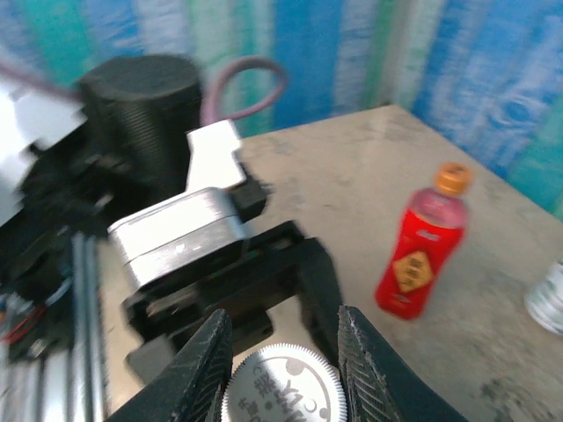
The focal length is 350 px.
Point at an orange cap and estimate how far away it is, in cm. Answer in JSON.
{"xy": [454, 178], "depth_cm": 30.4}
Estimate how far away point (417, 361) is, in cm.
40.3
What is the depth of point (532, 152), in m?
0.601
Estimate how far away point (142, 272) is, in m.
0.111
